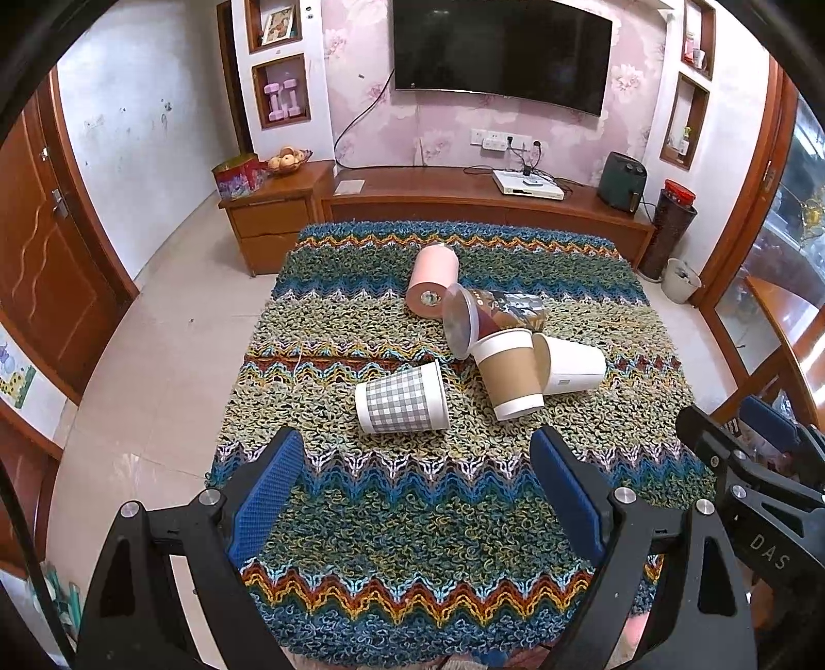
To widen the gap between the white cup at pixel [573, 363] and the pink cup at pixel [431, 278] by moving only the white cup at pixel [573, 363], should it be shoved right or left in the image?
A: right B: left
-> A
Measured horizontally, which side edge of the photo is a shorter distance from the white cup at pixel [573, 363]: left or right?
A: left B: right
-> B
